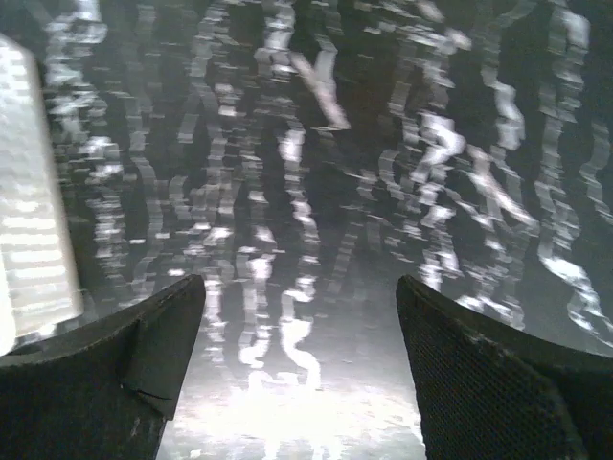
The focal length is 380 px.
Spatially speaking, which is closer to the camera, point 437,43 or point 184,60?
point 437,43

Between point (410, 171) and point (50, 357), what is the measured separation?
11.34 inches

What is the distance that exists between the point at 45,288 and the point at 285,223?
221 mm

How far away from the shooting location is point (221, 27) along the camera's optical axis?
1.120 feet

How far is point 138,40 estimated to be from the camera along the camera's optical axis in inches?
13.99

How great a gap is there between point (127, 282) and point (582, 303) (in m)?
0.389

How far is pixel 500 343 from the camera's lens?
0.264 ft

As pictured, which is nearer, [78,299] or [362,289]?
[362,289]

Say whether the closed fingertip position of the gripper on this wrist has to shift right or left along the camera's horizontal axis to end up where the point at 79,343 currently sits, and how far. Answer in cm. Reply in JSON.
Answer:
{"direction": "left", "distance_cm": 4.5}

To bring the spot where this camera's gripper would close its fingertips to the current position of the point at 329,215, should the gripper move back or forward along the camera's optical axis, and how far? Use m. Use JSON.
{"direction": "forward", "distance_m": 0.173}

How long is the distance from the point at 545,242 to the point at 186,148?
1.036ft

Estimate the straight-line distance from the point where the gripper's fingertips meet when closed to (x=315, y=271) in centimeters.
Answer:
17.5

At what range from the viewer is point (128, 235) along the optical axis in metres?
0.354

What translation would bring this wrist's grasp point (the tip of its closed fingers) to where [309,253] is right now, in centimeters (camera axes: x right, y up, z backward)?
(0.5, 0.3, -17.6)

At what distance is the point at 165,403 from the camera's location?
107 millimetres

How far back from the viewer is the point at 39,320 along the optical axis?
31.8 cm

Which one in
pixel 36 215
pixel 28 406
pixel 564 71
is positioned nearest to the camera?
pixel 28 406

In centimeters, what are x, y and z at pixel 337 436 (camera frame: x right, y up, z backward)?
(2.6, -17.3, -31.9)

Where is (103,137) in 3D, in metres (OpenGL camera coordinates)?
(-0.196, 0.093, -0.360)

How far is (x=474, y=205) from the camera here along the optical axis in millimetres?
303

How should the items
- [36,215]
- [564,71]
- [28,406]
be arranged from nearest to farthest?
[28,406]
[564,71]
[36,215]

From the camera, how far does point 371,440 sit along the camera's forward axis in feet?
1.031

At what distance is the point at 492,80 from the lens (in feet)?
0.990

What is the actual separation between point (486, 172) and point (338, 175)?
11.9 centimetres

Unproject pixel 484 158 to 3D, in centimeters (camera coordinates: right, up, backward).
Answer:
(14.3, 6.1, -30.2)

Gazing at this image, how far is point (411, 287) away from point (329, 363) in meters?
0.210

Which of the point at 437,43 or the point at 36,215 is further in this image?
the point at 36,215
